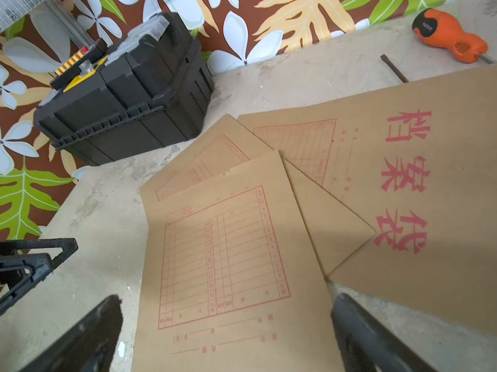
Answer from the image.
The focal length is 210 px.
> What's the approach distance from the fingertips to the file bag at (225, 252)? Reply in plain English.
About 5.8 inches, forward only.
